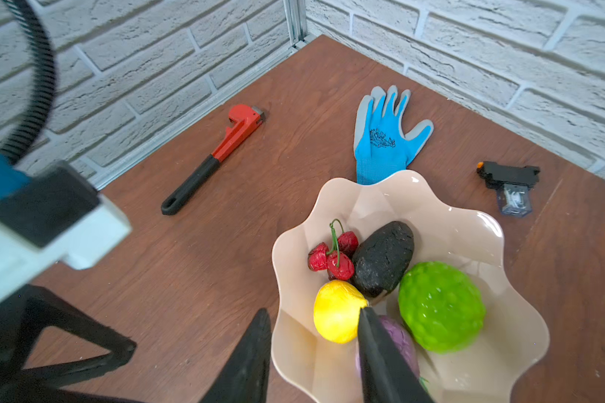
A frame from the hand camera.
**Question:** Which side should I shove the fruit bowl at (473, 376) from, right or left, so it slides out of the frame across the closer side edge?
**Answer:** left

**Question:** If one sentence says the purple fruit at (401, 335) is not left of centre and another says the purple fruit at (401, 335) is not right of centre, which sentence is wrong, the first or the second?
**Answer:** the second

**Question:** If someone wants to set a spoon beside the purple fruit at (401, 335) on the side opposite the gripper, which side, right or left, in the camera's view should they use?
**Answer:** right

